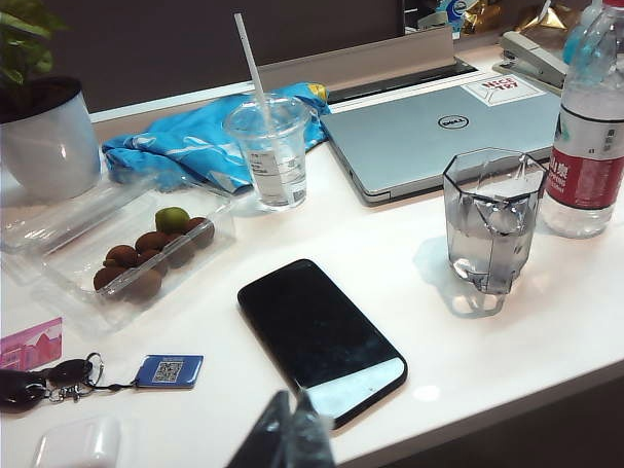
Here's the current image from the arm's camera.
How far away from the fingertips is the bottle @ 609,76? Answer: 37.9 cm
